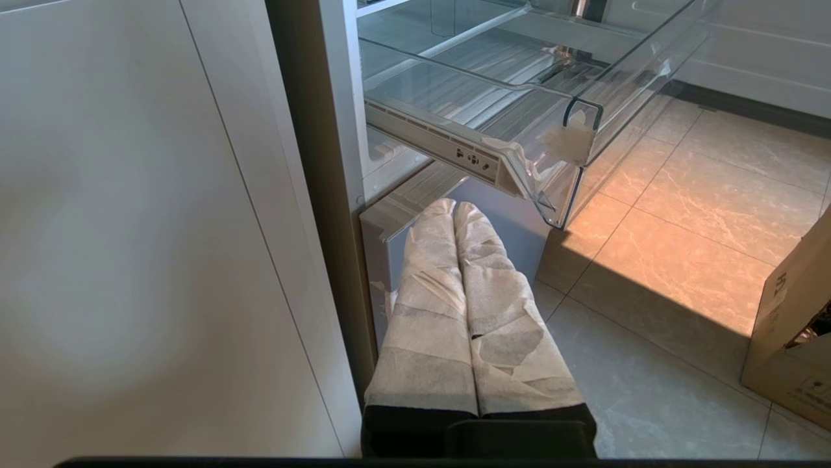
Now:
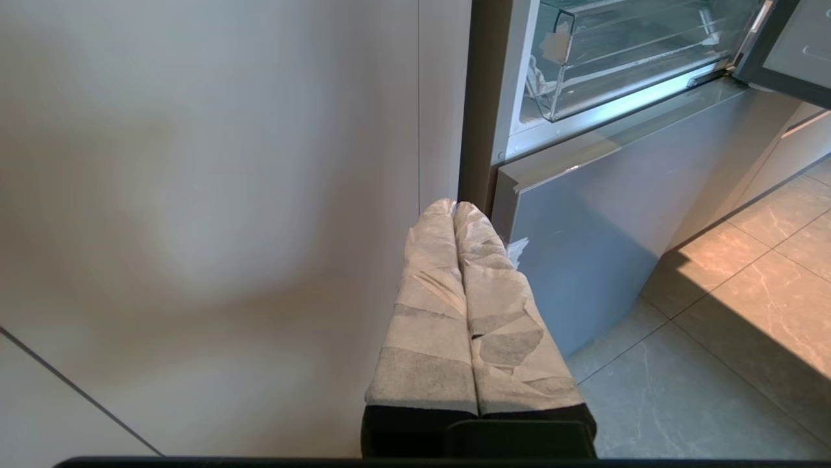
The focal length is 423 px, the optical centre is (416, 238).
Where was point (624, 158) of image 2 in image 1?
hidden
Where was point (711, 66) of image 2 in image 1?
[550, 61]
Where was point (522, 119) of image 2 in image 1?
[373, 157]
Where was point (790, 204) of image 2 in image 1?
[636, 163]
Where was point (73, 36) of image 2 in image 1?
out of view
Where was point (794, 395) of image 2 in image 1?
[676, 336]
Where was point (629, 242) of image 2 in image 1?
[514, 242]
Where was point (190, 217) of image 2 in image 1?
out of view
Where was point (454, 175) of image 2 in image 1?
[311, 233]
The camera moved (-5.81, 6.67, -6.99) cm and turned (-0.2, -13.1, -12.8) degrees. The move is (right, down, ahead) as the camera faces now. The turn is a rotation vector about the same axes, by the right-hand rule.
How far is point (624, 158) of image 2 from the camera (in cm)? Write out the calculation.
In image 1: hidden, so can't triangulate
Estimated depth ≈ 66.1 cm
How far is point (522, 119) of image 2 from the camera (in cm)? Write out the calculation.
In image 1: (373, 157)
Lens distortion: small
Without the rotation = (373, 157) rotated by (0.2, 13.1, 12.8) degrees = (489, 158)
Disparity in y = 158 - 119 = 39 px
Pixels from centre = 158 - 238 = -80 px
Depth = (focal length * move down - pixels from centre * move ahead) / disparity = (423 * 6.67 - (-80) * (-6.99)) / 39 = (2821.41 - 559.2) / 39 = 2262.21 / 39 = 58.0 cm
